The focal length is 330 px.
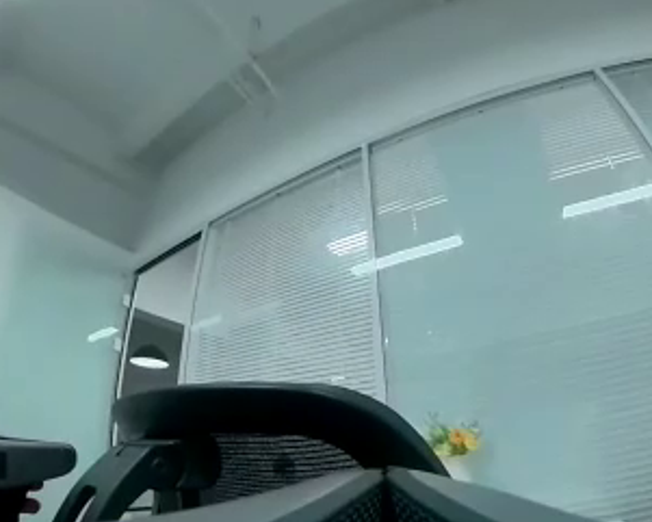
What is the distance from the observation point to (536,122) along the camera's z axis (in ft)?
3.515

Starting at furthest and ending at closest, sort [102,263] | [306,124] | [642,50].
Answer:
1. [102,263]
2. [306,124]
3. [642,50]

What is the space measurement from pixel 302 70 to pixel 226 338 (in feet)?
6.246

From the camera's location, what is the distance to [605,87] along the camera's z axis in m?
0.961

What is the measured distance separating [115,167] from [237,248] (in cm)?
172.3

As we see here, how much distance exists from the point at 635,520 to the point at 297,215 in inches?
65.29

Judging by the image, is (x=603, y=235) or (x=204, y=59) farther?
(x=204, y=59)

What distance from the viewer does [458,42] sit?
1529 mm

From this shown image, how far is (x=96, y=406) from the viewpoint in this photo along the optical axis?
181.5 centimetres

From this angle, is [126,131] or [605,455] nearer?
[605,455]

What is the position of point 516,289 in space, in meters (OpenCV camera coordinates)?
(0.557, 0.070, 0.855)

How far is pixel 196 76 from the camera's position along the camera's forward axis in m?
2.206

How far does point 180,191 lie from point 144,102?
750 millimetres

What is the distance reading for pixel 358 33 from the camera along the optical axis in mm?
2049

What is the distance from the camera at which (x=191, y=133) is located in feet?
8.892

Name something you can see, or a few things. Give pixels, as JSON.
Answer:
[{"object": "backrest", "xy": [265, 412]}]

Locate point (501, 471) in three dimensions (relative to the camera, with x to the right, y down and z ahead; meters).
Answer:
(0.447, 0.547, 0.661)

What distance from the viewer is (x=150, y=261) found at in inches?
90.70
